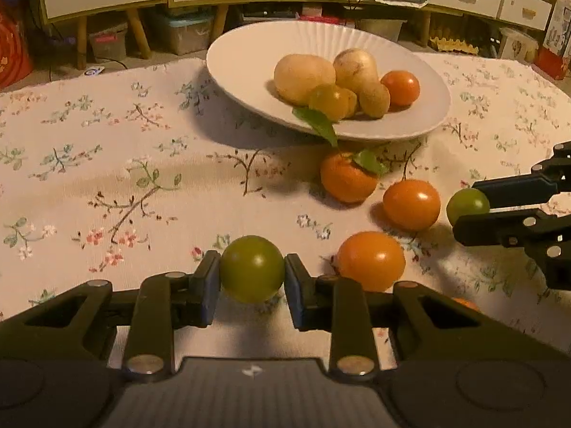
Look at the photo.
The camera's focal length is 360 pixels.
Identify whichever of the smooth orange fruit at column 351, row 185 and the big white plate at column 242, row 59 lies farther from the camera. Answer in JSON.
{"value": "big white plate"}
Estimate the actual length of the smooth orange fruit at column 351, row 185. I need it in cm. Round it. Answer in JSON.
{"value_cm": 4}
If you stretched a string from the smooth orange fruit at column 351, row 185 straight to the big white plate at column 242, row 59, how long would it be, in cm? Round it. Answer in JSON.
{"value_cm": 16}
